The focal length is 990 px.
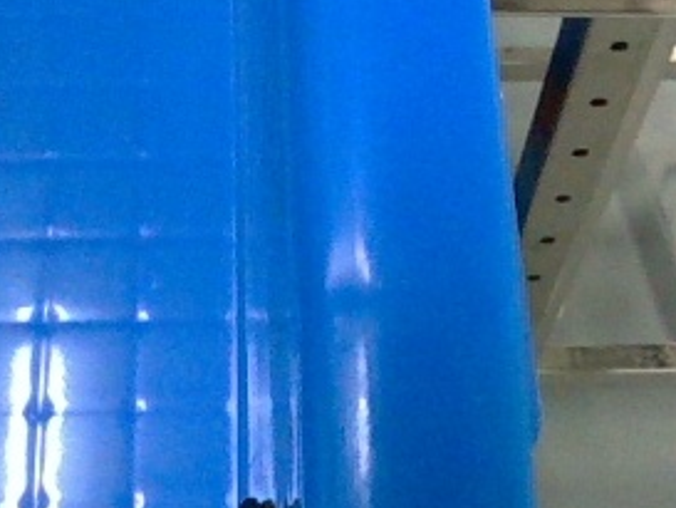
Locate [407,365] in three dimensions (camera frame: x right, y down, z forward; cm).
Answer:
(0.5, 0.8, 7.2)

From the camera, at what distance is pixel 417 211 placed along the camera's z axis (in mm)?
75

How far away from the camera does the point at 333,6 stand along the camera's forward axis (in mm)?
81

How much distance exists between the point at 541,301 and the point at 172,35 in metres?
0.671

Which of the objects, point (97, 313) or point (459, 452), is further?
point (97, 313)

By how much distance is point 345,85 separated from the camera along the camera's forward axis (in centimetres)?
7.8

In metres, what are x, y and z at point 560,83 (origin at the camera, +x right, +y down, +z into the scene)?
(0.155, -0.120, 0.714)

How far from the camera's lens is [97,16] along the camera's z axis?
258 mm

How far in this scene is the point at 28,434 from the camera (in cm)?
22.0

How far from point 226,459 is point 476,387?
16.7 cm

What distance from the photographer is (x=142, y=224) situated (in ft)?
0.795

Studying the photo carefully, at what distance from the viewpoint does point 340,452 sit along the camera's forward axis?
0.071 m

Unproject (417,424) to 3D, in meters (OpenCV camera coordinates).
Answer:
(0.006, 0.012, 0.071)

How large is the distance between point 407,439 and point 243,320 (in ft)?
0.585

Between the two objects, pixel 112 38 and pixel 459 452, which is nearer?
pixel 459 452

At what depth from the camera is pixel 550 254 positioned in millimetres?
843

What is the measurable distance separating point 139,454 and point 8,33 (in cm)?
11.5

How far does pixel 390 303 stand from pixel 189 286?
0.173m

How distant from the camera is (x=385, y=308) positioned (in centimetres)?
7.3
